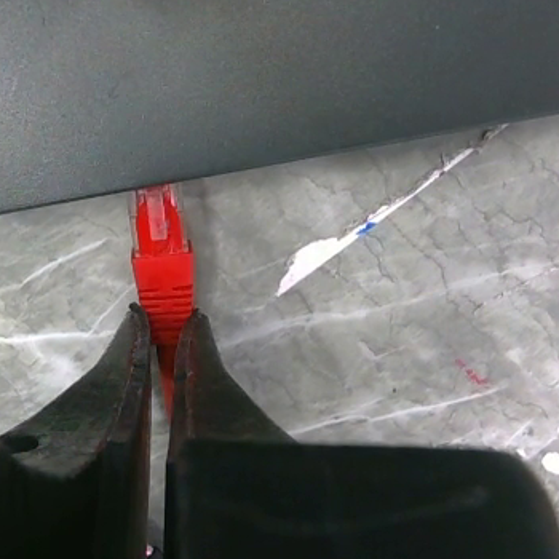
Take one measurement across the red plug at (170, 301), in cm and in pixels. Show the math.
Physical span ≈ 1.1 cm
Opposite edges: (139, 301), (192, 301)
Span in the image = 192 − 139 = 53 px
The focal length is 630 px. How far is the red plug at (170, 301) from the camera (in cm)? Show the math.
Distance = focal length × physical span ÷ span in the image = 630 × 1.1 ÷ 53 = 13.1 cm
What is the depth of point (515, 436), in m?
0.162
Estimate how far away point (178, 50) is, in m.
0.114
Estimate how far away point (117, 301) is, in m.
0.152
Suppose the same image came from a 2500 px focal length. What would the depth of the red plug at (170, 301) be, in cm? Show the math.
Distance = focal length × physical span ÷ span in the image = 2500 × 1.1 ÷ 53 = 51.9 cm
